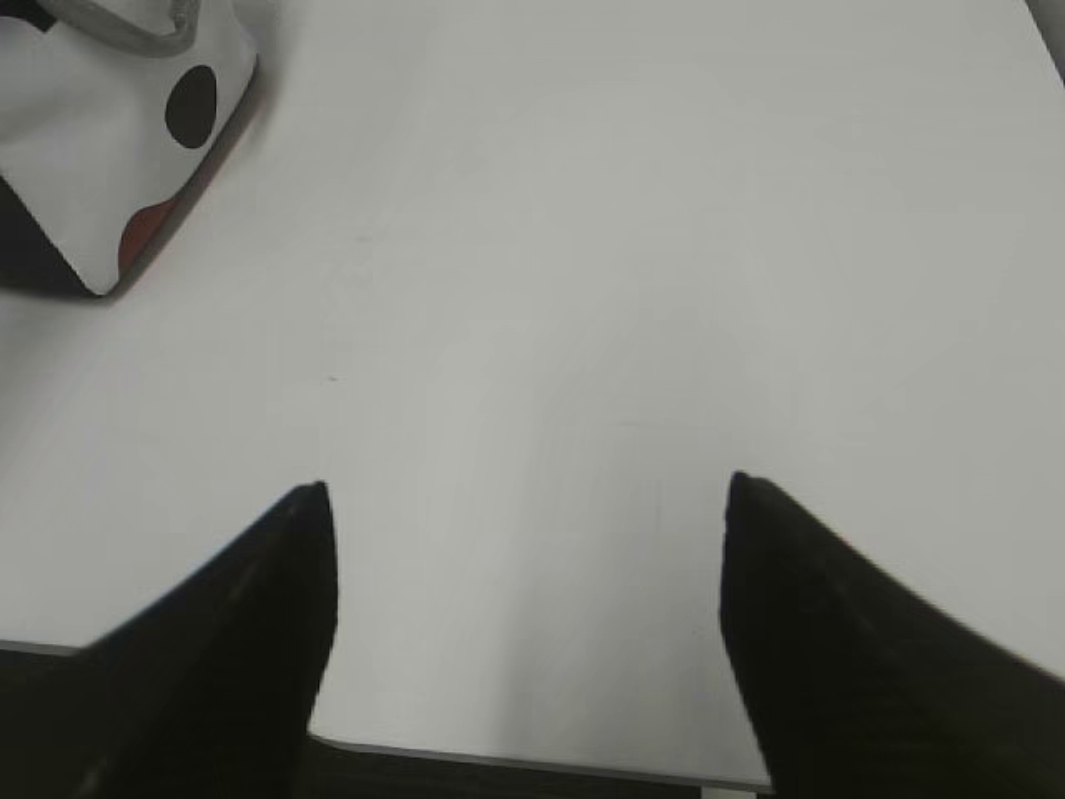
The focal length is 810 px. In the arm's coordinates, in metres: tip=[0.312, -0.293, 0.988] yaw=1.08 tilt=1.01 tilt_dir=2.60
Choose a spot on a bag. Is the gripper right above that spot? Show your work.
Bag: pixel (117, 107)
Going straight down, the gripper lands at: (473, 764)
Error right in the image: about -0.188 m
Error up in the image: about 0.294 m
Image right, in the arm's axes = (cos(yaw), sin(yaw)) = (cos(1.08), sin(1.08)) = (0.471, 0.882)
Image up, in the arm's axes = (-sin(yaw), cos(yaw)) = (-0.882, 0.471)
Move = error right * image right + error up * image up = -0.188 * (0.471, 0.882) + 0.294 * (-0.882, 0.471) = (-0.348, -0.027) m
Goal = tip + move = (0.312, -0.293) + (-0.348, -0.027) = (-0.036, -0.320) m
Length of the move = sqrt((-0.348)^2 + (-0.027)^2) = 0.349 m
Lined up (within 0.02 m)? 0.349 >= 0.02, so no
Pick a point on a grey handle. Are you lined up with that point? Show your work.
Grey handle: pixel (123, 32)
Going straight down, the gripper lands at: (473, 764)
Error right in the image: about -0.178 m
Error up in the image: about 0.310 m
Image right, in the arm's axes = (cos(yaw), sin(yaw)) = (cos(1.08), sin(1.08)) = (0.471, 0.882)
Image up, in the arm's axes = (-sin(yaw), cos(yaw)) = (-0.882, 0.471)
Move = error right * image right + error up * image up = -0.178 * (0.471, 0.882) + 0.310 * (-0.882, 0.471) = (-0.357, -0.011) m
Goal = tip + move = (0.312, -0.293) + (-0.357, -0.011) = (-0.045, -0.304) m
Length of the move = sqrt((-0.357)^2 + (-0.011)^2) = 0.357 m
Lined up (within 0.02 m)? 0.357 >= 0.02, so no
